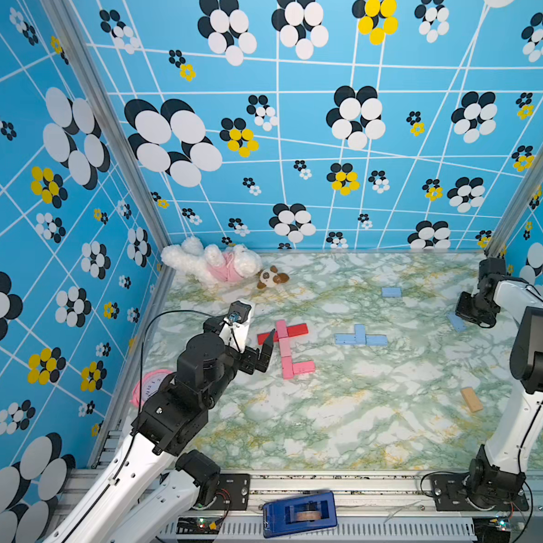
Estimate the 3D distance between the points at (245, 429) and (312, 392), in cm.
19.3
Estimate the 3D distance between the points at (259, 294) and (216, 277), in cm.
14.7
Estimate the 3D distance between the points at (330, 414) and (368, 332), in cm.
27.1
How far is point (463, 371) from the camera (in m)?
0.94
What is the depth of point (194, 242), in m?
1.17
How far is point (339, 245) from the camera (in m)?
1.25
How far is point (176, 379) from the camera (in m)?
0.52
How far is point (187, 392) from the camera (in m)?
0.52
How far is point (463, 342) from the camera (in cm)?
99.7
